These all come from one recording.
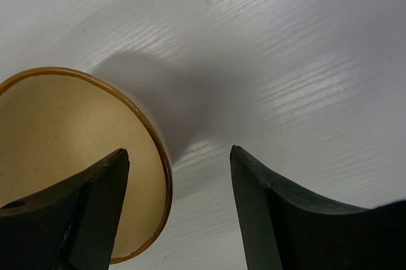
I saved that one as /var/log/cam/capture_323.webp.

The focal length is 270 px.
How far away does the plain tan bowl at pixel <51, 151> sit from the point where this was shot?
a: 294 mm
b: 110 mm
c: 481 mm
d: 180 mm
d
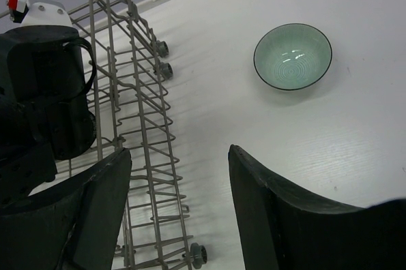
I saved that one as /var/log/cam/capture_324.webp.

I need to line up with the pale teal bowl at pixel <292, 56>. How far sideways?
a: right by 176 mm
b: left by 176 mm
a
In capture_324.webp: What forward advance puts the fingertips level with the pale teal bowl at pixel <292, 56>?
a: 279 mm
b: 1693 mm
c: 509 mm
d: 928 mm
a
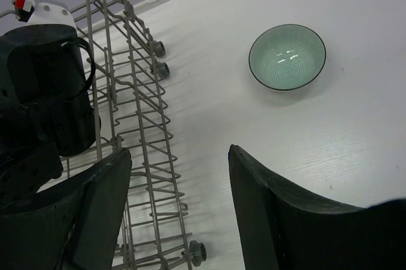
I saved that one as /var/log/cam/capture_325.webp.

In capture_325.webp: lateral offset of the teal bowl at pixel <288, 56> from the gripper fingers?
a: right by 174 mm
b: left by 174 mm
a
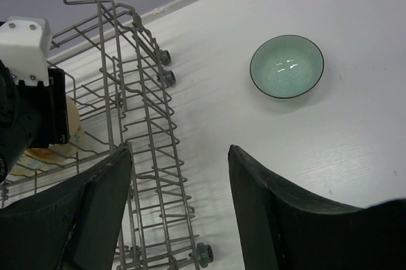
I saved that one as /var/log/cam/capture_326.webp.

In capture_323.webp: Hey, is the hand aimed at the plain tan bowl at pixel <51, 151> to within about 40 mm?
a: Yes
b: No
b
